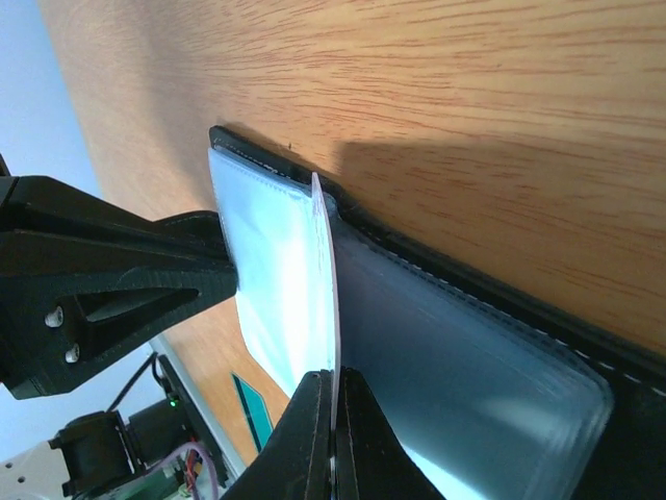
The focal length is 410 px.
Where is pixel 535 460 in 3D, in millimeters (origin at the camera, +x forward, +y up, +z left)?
(66, -35, -33)

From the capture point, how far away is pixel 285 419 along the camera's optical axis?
0.228 feet

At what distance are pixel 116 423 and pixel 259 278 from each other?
0.421 metres

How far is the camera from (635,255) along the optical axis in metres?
0.053

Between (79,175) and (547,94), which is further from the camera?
(79,175)

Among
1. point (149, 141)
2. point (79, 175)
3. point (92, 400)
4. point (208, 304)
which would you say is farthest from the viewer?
point (92, 400)

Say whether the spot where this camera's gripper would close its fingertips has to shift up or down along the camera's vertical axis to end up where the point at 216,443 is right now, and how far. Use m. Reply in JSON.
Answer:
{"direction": "down", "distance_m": 0.172}

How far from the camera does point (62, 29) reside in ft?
1.270

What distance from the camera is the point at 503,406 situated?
69 millimetres

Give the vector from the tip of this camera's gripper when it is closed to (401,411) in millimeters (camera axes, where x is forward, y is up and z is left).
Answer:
(0, -5, -16)

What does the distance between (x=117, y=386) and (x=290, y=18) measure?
32.77 inches

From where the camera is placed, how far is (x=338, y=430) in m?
0.070

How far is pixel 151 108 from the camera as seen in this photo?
0.732 feet

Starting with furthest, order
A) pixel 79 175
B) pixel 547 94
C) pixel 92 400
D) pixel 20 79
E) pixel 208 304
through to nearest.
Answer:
pixel 92 400, pixel 79 175, pixel 20 79, pixel 208 304, pixel 547 94

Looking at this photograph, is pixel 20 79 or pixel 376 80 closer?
pixel 376 80

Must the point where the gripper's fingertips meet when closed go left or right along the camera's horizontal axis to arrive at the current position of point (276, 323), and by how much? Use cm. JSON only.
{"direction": "left", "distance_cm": 2.0}

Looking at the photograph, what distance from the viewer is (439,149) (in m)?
0.073

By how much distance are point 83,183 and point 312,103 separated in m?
0.648

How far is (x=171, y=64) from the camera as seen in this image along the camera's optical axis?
174mm

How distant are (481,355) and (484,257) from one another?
0.056 ft

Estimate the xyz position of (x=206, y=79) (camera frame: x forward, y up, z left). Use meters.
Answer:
(0.148, 0.061, 0.045)

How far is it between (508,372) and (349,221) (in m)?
0.048

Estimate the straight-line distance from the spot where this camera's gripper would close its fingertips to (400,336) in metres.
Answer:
0.022

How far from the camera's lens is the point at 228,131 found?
14.3 cm

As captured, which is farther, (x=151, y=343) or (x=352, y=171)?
(x=151, y=343)

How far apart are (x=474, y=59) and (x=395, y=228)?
38 millimetres

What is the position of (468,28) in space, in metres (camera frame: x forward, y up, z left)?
(0.061, 0.033, -0.021)
